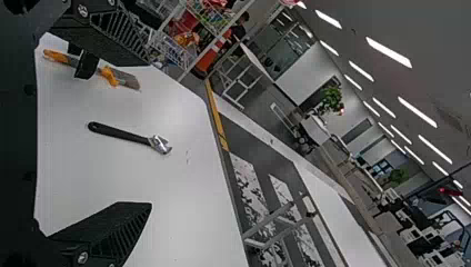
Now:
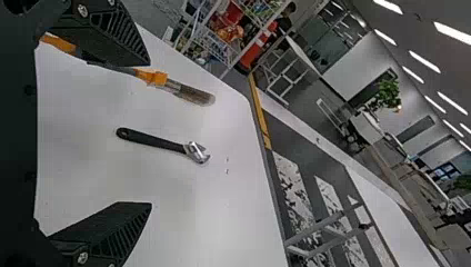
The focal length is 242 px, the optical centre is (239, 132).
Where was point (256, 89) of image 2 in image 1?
[212, 93]
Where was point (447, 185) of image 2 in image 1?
[382, 179]
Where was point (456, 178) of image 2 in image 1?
[389, 173]
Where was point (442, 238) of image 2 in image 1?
[378, 225]
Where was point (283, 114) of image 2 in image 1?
[239, 117]
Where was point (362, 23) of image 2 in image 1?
[309, 34]
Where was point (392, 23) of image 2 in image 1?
[334, 36]
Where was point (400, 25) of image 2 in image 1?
[340, 37]
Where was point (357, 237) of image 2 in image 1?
[307, 227]
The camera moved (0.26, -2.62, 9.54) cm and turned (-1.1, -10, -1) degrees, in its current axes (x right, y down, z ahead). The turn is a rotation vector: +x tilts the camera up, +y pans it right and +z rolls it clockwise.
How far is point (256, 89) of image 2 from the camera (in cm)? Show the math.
Match in image 1: (212, 93)
Lens distortion: small
Corrected for the turn = (212, 93) rotated by (1.1, 10, 1) degrees = (255, 88)
Disparity in x = 255 - 256 = -1 px, too small to triangulate
Estimated depth: about 346.1 cm
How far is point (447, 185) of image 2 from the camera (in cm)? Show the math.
Match in image 1: (382, 179)
Lens distortion: small
Corrected for the turn = (382, 179) rotated by (1.1, 10, 1) degrees = (445, 183)
Disparity in x = 445 - 447 = -2 px, too small to triangulate
Estimated depth: about 764.6 cm
